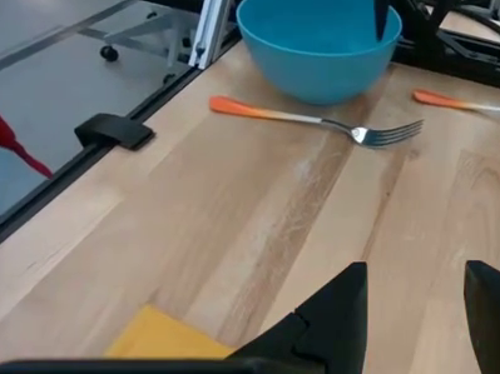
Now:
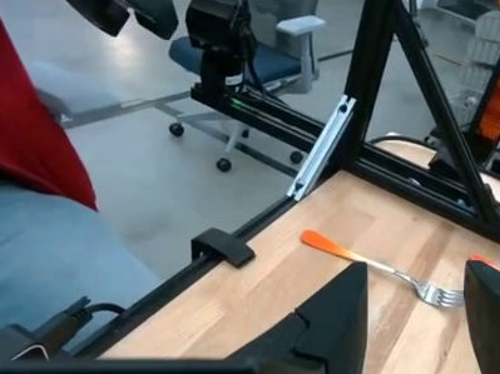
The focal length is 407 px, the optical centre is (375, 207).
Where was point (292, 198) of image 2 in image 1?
[196, 67]
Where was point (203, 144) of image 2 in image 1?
[143, 64]
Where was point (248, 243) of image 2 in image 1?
[145, 122]
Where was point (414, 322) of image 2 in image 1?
[349, 169]
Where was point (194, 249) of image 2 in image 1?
[82, 139]
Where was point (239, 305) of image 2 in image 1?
[141, 188]
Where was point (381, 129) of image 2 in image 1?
hidden
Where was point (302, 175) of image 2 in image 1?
[201, 37]
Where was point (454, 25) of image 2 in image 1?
out of view
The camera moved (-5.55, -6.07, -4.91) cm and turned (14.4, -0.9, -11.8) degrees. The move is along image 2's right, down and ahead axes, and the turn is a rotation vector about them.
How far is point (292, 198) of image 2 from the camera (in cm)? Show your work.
In image 1: (196, 67)
Lens distortion: small
Without the rotation = (196, 67) rotated by (-14.4, 0.9, 11.8) degrees = (234, 144)
Shift in x = 234 - 292 = -58 px
Pixels from centre = 234 - 375 = -141 px
Depth = (focal length × move right - pixels from centre × move ahead) / shift = (407 × (-5.55) - (-141) × (-4.91)) / (-58) = (-2258.85 - 692.31) / (-58) = -2951.16 / (-58) = 50.9 cm
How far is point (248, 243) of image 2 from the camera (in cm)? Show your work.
In image 1: (145, 122)
Lens distortion: small
Without the rotation = (145, 122) rotated by (-14.4, 0.9, 11.8) degrees = (172, 183)
Shift in x = 172 - 248 = -76 px
Pixels from centre = 172 - 375 = -203 px
Depth = (focal length × move right - pixels from centre × move ahead) / shift = (407 × (-5.55) - (-203) × (-4.91)) / (-76) = (-2258.85 - 996.73) / (-76) = -3255.58 / (-76) = 42.8 cm
